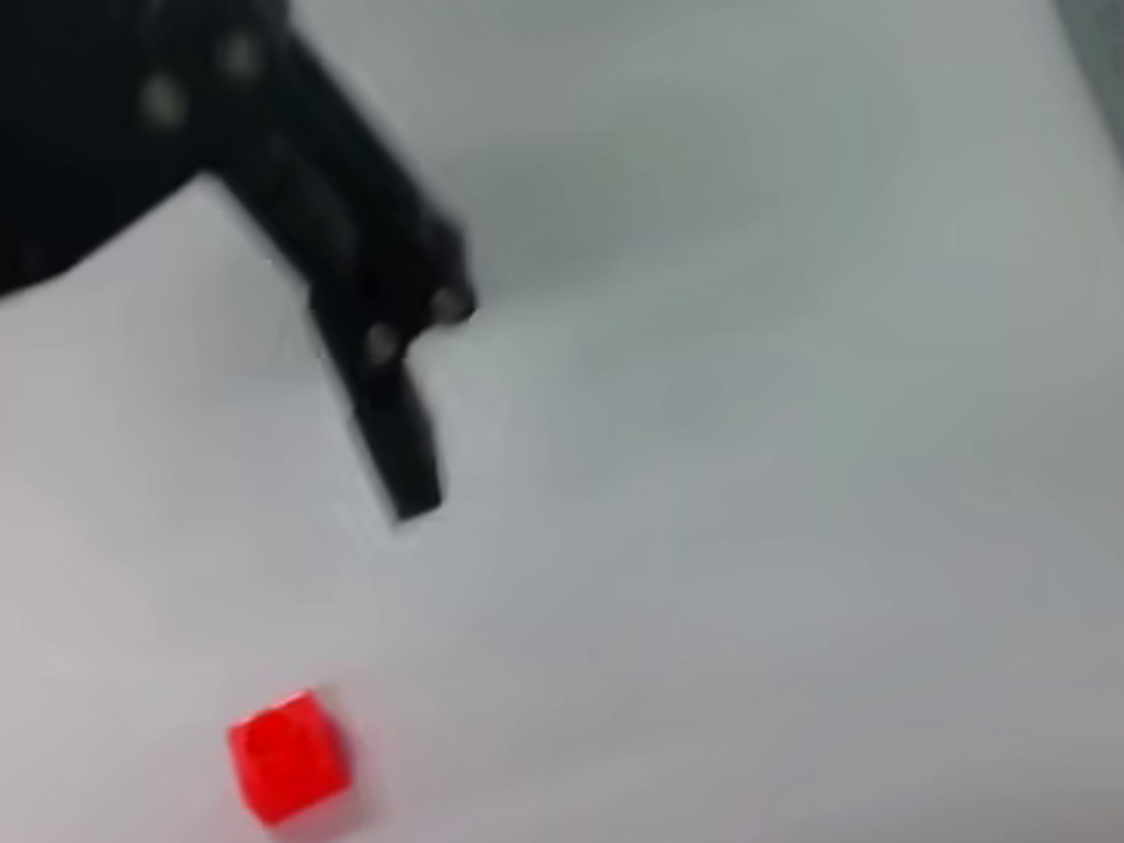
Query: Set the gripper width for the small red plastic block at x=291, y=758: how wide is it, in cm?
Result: It's about 1.7 centimetres across.
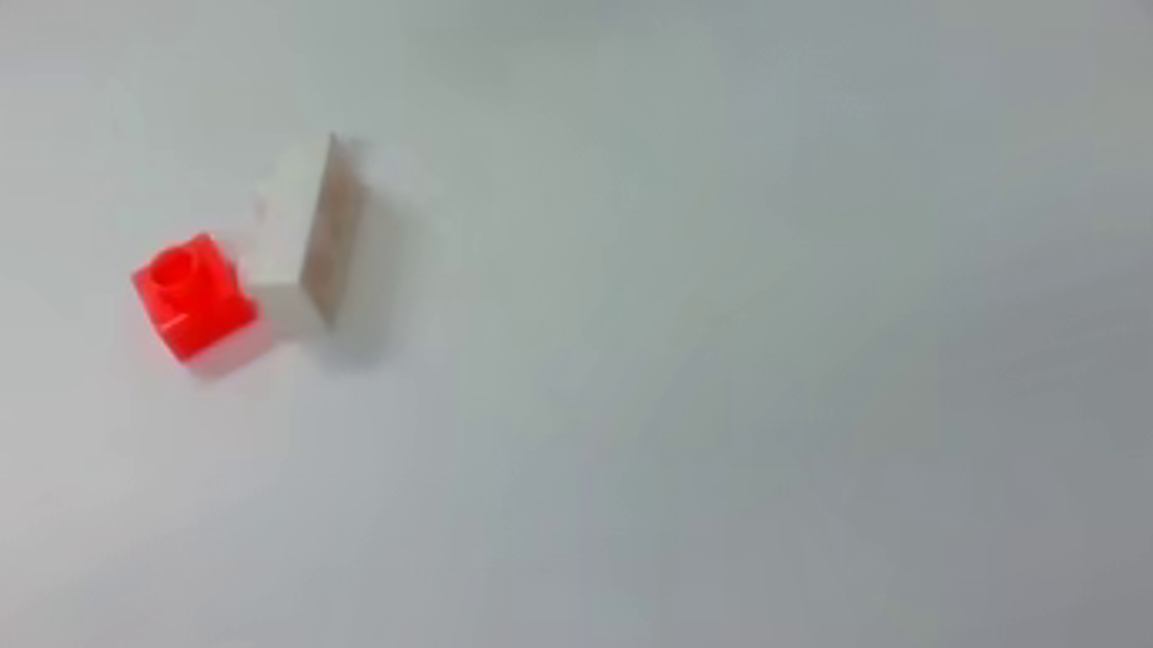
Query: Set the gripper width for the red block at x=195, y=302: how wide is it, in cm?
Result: It's about 1.5 centimetres across.
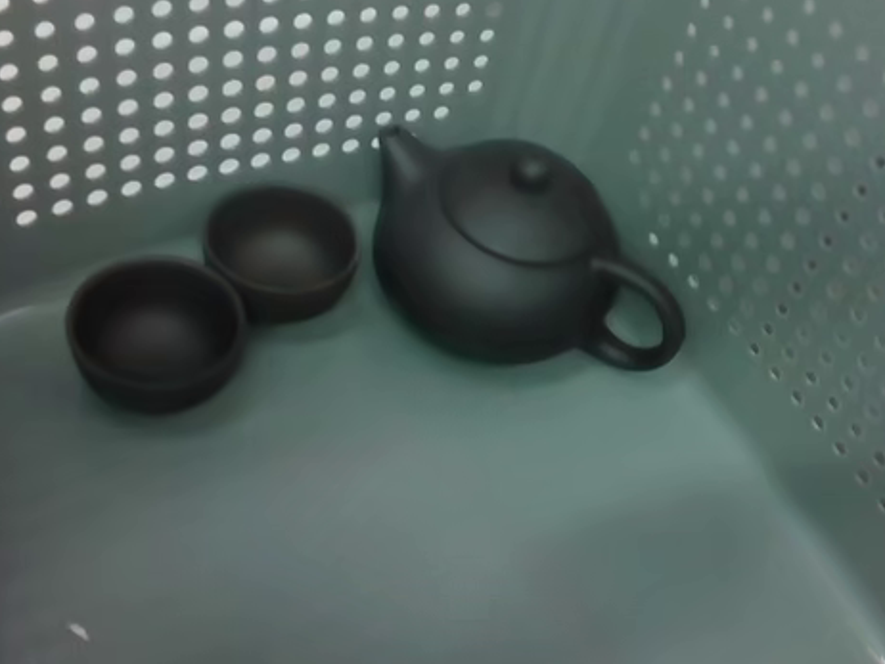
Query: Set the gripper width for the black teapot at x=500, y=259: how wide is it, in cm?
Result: It's about 8.7 centimetres across.
